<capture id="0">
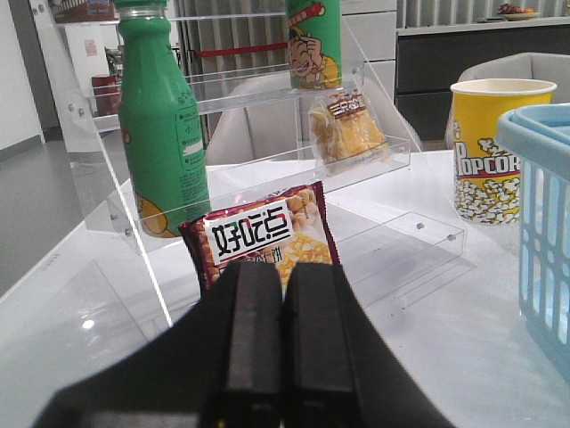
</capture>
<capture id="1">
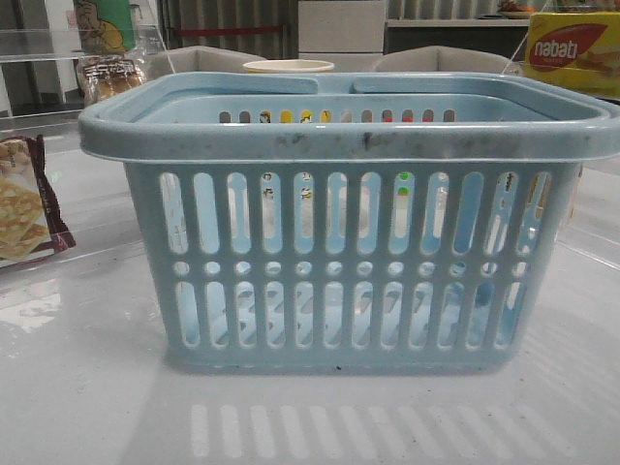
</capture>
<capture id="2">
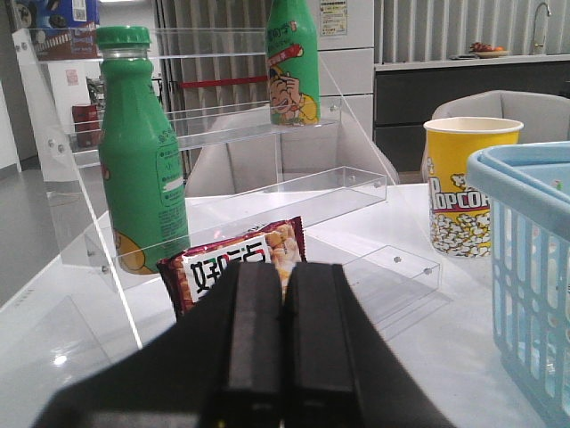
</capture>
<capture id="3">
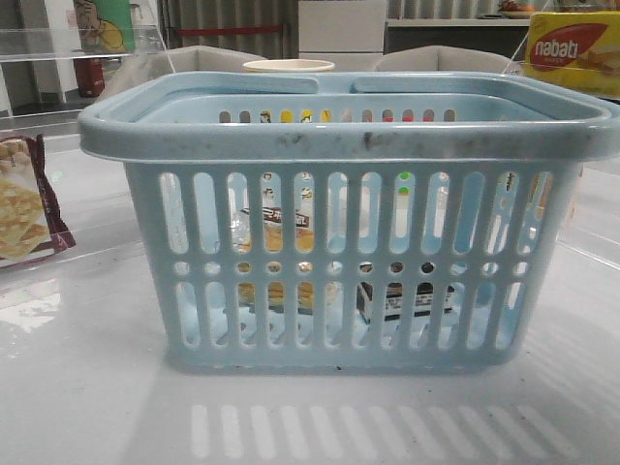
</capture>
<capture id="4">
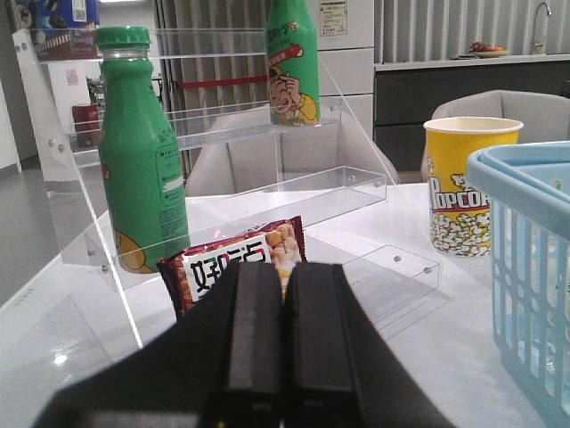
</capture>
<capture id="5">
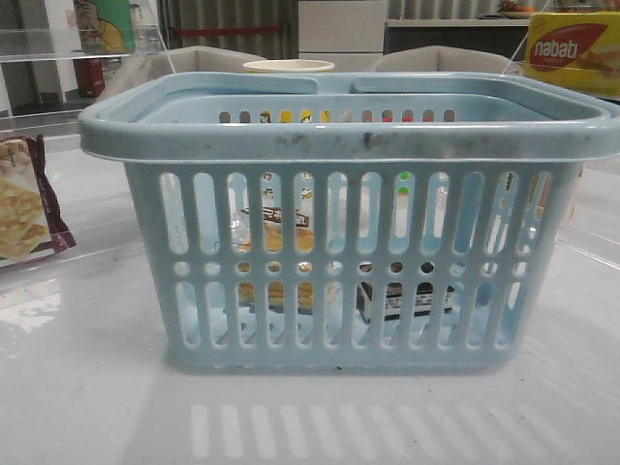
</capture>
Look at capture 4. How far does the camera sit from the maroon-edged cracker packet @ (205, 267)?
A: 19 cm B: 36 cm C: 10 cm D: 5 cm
B
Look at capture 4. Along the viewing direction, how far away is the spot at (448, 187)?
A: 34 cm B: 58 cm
B
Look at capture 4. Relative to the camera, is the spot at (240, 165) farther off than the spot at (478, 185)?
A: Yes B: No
A
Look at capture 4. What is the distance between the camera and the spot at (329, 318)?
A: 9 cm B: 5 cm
A
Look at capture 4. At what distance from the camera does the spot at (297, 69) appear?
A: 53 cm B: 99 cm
A
